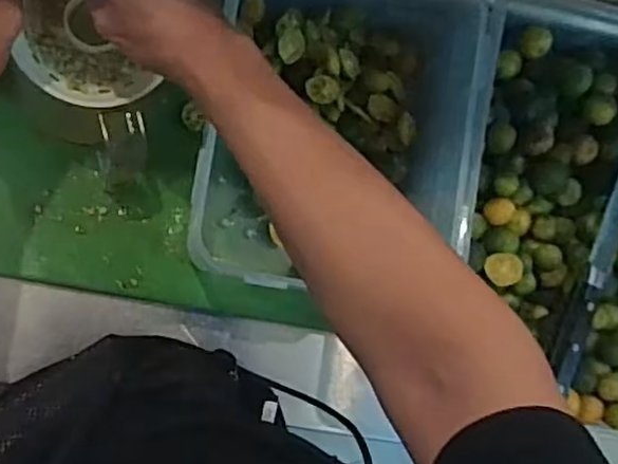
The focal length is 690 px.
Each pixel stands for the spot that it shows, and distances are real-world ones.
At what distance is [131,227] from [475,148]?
0.960 ft

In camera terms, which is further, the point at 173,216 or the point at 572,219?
the point at 572,219

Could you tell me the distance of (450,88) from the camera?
0.642 metres

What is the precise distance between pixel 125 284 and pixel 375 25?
335 millimetres

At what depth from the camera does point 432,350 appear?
14.59 inches

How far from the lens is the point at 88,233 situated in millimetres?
593

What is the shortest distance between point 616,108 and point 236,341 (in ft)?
1.286

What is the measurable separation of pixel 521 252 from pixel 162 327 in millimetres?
327

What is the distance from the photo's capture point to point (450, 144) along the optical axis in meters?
0.626

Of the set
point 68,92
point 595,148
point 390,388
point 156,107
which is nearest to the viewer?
point 390,388

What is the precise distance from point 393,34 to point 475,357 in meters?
0.409

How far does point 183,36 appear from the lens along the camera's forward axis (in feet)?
1.402

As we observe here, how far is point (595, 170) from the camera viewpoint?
2.254 feet

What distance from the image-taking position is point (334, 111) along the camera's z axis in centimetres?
64.5

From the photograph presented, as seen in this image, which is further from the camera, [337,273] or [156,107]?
[156,107]

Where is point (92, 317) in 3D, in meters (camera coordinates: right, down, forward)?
(-0.194, 0.077, 0.594)

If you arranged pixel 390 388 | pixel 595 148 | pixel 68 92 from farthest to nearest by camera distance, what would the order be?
pixel 595 148 → pixel 68 92 → pixel 390 388

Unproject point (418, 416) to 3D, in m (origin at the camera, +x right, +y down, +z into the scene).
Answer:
(0.055, 0.097, 0.370)

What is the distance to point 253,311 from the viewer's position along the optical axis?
626 mm

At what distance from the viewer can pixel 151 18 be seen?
43.0cm

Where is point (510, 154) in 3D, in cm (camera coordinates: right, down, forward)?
(16.7, -6.3, 65.9)

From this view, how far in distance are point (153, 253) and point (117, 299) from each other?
53 millimetres

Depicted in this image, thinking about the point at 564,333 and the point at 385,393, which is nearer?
the point at 385,393
